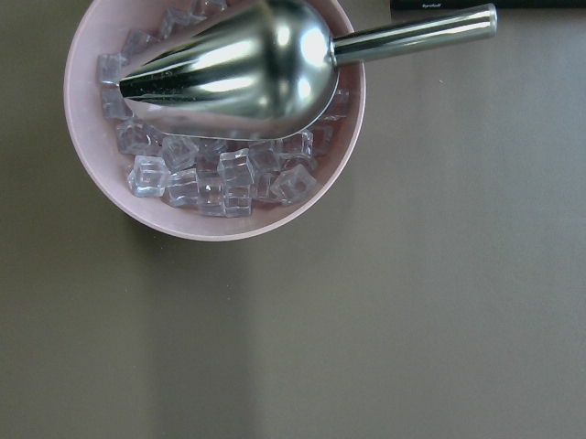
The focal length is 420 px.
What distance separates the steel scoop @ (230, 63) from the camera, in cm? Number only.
27.7

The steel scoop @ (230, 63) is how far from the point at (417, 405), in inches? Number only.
12.8

